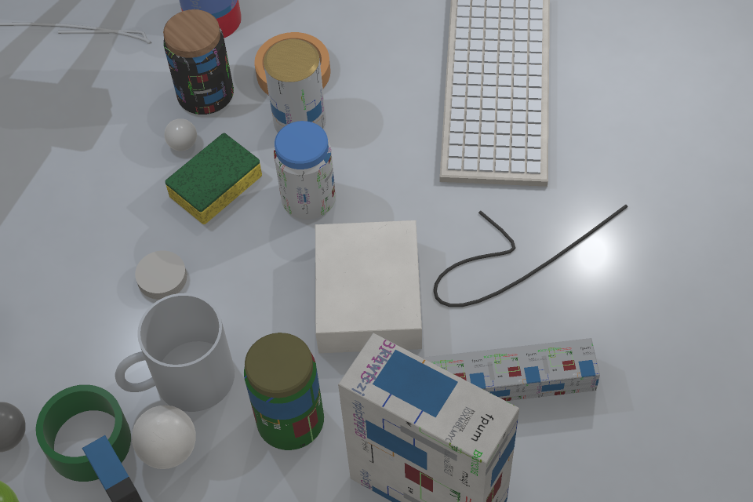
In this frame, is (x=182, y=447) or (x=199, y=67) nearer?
(x=182, y=447)

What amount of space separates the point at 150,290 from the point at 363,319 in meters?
0.255

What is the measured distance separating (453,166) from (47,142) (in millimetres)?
511

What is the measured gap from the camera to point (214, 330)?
1428 millimetres

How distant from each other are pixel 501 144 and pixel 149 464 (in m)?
0.572

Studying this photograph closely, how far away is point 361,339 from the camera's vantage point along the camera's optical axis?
143.3 centimetres

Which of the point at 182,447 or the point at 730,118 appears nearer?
the point at 182,447

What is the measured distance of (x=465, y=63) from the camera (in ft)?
5.434

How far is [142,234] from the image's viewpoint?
1554 millimetres

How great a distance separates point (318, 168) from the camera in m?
1.476

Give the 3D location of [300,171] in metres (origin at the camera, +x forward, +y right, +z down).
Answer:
(1.473, -0.087, -0.090)

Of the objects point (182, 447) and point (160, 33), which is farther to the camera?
point (160, 33)

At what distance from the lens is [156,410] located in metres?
1.360

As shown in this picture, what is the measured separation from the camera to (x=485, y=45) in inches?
65.80

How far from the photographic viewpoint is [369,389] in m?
1.185

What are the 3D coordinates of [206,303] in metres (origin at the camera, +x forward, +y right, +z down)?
(1.378, -0.180, 0.055)

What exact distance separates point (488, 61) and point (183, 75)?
0.386 metres

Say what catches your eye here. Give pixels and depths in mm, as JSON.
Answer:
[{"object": "mug", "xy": [183, 342], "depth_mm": 1464}]
